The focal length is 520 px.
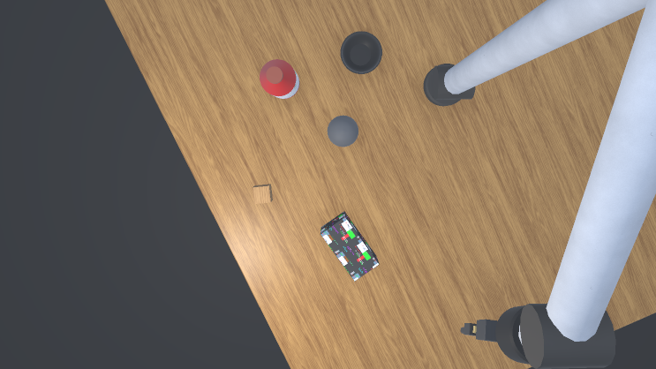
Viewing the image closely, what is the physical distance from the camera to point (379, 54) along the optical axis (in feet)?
3.557

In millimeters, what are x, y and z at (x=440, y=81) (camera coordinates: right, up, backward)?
(216, 198, -991)

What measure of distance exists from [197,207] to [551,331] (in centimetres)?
151.4

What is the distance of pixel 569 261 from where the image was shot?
479mm

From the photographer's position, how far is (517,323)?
2.025ft

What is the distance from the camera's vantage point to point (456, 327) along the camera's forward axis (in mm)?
1180

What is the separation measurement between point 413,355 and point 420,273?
196mm

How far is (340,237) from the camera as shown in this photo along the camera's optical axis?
1.083 m

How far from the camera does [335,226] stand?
1080mm

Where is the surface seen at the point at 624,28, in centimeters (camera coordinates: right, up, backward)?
(63.6, 33.4, -109.9)

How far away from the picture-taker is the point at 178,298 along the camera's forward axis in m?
1.900

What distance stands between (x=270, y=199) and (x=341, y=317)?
0.321m

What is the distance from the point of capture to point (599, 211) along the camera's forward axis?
0.430 metres

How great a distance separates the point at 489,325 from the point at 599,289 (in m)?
0.227

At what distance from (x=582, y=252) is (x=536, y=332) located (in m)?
0.120

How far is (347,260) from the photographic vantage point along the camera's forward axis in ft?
3.572

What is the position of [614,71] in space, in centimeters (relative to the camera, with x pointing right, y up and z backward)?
(62.2, 24.4, -111.0)
